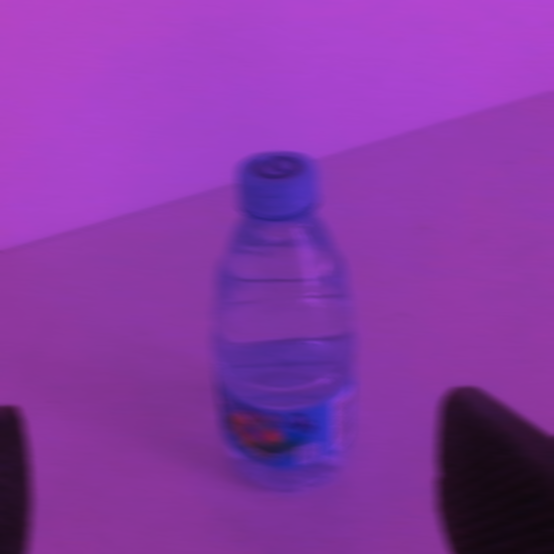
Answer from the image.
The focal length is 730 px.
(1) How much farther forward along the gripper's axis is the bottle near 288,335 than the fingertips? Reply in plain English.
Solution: 0.17 m in the pointing direction.
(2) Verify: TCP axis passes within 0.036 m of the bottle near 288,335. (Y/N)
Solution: N
